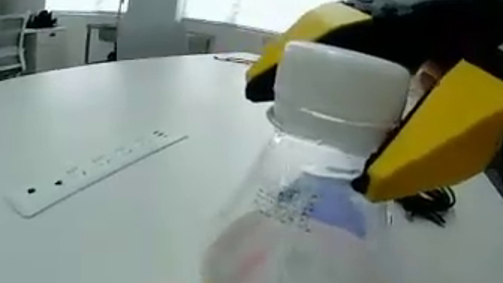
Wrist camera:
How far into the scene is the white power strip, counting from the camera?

about 31 centimetres

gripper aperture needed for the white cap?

about 3 centimetres

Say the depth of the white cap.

about 7 centimetres

